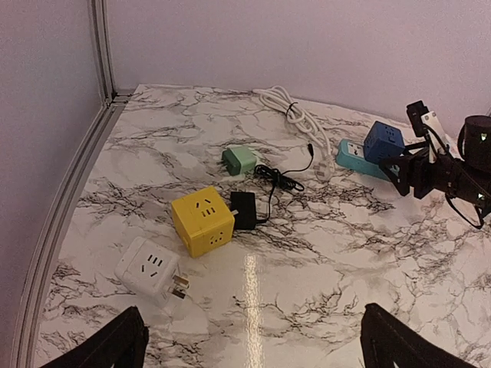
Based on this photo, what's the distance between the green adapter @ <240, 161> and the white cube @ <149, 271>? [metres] 0.224 m
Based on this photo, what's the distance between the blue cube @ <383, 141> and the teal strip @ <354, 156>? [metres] 0.065 m
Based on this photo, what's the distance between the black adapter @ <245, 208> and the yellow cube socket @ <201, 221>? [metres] 0.081 m
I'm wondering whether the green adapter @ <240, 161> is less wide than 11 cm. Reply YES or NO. YES
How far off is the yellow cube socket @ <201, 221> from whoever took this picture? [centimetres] 29.3 cm
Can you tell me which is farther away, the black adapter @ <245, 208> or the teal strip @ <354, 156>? the teal strip
